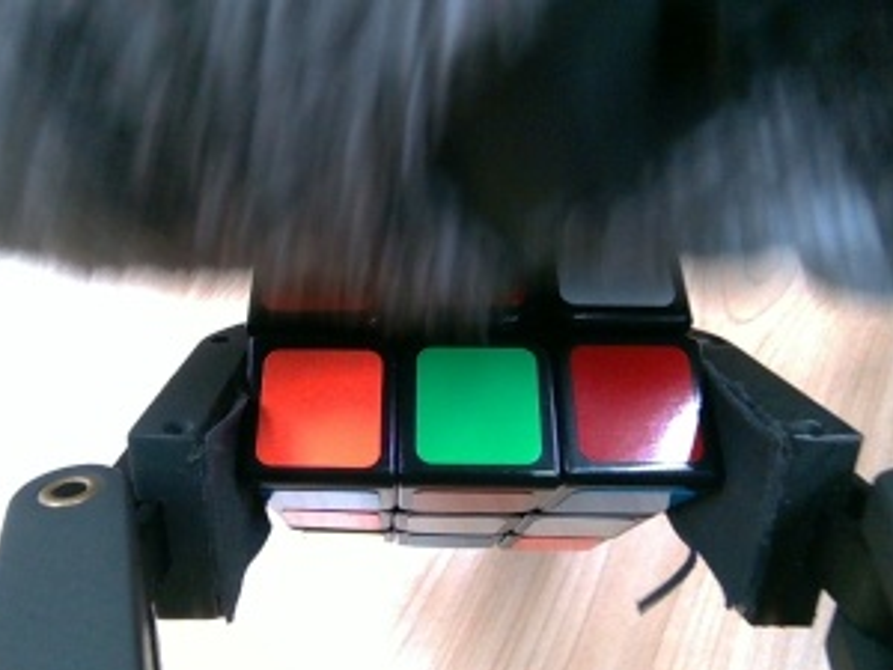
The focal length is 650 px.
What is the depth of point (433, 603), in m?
0.190
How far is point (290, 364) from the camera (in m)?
0.089
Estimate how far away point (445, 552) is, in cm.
19.8
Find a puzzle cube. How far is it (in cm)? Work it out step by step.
Position in the image: (477, 427)
Edges: (249, 430), (706, 400)
Apparent size = sqrt((706 - 249)**2 + (430 - 400)**2) = 458 px
Real size ~ 6.1 cm
Depth = focal length * real size / apparent size = 650 * 6.1 / 458 = 8.7 cm
